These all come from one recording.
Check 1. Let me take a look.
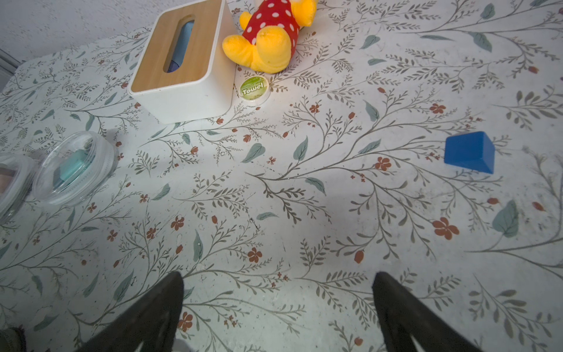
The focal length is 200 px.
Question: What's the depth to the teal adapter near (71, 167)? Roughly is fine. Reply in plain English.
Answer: Close to 27 centimetres.

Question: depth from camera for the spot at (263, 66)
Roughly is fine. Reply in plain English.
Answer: The depth is 28 centimetres.

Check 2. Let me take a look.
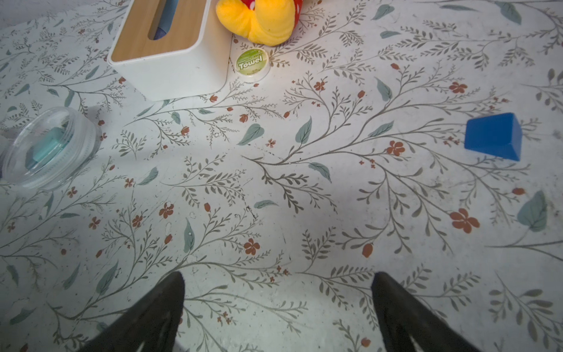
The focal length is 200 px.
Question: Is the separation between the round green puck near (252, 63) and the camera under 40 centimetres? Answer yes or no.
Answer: Yes

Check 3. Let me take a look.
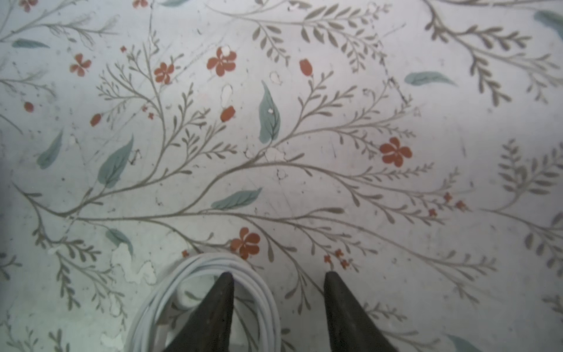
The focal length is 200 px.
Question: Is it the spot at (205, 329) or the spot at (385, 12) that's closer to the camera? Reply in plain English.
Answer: The spot at (205, 329) is in front.

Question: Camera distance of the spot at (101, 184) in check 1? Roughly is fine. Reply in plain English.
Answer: 29 centimetres.

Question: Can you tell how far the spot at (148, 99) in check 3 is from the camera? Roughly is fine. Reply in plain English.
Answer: Around 12 centimetres.

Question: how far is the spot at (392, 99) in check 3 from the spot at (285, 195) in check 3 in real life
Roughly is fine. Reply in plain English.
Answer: About 7 centimetres, straight-line.

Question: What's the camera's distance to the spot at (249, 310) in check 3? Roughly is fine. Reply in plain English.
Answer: 10 centimetres or so.

